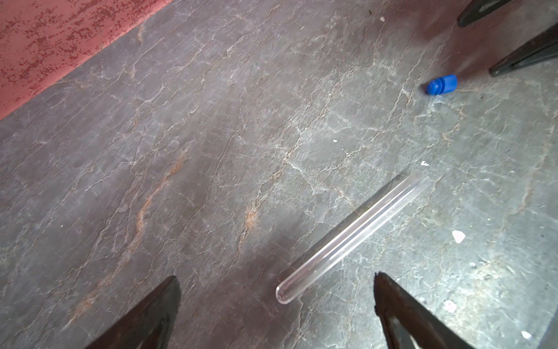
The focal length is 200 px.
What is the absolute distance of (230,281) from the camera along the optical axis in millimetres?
166

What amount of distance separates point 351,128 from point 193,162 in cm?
16.9

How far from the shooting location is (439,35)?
0.731 ft

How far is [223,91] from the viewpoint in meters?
0.238

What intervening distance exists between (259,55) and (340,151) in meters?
0.158

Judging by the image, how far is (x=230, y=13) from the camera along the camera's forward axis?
0.946 feet

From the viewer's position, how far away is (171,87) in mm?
253

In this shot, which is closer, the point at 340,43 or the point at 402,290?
the point at 402,290

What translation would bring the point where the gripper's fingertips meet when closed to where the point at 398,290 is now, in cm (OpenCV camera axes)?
(4.9, -0.6, -1.6)

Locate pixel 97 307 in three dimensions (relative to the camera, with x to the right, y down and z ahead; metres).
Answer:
(-0.160, 0.112, 0.173)

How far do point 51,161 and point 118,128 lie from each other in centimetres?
8.8

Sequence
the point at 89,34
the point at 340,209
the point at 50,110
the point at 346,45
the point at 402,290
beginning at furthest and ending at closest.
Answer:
the point at 89,34 > the point at 50,110 > the point at 346,45 > the point at 340,209 > the point at 402,290

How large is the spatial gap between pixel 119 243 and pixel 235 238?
11.7cm

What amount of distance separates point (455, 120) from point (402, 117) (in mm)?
46

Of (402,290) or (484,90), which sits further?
(484,90)

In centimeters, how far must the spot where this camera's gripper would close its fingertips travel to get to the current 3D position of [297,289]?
7.2

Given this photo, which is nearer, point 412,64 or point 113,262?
point 113,262

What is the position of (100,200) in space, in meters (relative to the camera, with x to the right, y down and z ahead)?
(-0.191, 0.028, 0.210)

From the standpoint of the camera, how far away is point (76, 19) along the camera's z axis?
281 millimetres

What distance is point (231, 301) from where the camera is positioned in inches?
6.32

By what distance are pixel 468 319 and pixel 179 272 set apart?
22.5cm

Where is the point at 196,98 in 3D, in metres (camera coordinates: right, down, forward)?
(-0.100, -0.086, 0.241)

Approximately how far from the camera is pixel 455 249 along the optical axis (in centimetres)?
15.2

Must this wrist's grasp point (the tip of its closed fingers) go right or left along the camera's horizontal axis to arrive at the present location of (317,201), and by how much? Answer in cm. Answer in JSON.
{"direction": "right", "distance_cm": 3.6}

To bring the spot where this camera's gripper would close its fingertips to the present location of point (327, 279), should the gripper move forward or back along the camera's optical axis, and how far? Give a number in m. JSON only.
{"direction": "forward", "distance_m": 0.062}

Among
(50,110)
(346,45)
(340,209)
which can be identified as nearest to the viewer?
(340,209)

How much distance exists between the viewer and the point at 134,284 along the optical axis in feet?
0.576
